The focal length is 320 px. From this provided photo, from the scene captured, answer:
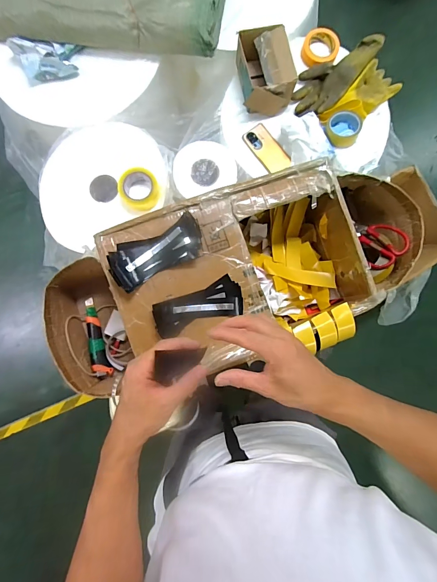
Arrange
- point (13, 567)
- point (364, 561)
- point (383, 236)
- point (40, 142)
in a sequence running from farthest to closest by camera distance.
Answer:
point (13, 567)
point (40, 142)
point (383, 236)
point (364, 561)

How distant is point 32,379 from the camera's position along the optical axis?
1397 millimetres

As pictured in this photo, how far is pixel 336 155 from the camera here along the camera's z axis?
88.9cm

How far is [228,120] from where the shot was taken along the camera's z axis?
3.047 feet

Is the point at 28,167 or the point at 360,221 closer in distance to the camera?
the point at 360,221

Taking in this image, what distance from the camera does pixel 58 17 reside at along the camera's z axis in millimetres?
895

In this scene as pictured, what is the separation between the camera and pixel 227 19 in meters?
1.061

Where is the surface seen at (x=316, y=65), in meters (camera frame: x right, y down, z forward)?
(0.294, -0.674, 0.944)

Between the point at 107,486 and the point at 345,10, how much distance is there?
7.042 feet

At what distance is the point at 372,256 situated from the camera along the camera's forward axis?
705 mm

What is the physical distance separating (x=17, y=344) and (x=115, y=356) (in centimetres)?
97.8

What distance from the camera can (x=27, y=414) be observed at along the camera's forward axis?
1386 millimetres

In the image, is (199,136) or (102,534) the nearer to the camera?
(102,534)

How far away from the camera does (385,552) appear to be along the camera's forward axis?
0.796ft

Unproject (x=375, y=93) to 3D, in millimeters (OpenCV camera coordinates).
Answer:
(463, -582, 928)

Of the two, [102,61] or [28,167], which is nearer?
[102,61]

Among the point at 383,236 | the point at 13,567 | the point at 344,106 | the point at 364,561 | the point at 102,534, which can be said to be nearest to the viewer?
the point at 364,561

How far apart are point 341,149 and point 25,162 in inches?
42.95

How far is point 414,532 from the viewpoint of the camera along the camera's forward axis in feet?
0.909

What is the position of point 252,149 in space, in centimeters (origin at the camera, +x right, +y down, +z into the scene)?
(10.0, -42.2, 93.6)

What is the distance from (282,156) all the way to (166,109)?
0.436 m

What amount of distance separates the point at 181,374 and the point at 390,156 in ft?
3.924

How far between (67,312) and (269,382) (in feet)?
1.577
